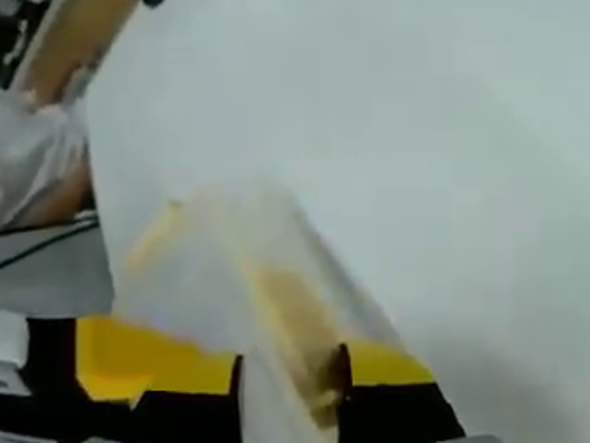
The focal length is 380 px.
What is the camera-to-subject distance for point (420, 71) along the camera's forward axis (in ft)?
0.605

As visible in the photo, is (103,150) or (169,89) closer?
(169,89)

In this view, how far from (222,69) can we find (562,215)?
0.875 ft

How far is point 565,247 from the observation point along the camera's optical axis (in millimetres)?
131

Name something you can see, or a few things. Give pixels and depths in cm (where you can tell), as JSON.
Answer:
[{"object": "yellow side latch", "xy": [285, 305]}, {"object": "table", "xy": [569, 87], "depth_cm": 13.4}]

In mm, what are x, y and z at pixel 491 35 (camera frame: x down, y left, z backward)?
(-92, -103, -160)

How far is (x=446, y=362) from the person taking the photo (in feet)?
0.512

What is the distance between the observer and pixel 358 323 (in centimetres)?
18.6

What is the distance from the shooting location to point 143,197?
335 mm

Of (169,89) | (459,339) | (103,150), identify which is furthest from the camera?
(103,150)

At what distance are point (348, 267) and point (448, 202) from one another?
0.061 metres

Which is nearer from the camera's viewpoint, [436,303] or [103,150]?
[436,303]

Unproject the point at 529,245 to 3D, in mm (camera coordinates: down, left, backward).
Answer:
(13, -100, -141)

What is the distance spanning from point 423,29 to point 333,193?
0.107m

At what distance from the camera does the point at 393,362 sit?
0.098 meters

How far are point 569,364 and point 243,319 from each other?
0.177 m

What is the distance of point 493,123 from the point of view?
157 millimetres

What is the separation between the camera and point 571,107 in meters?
0.133
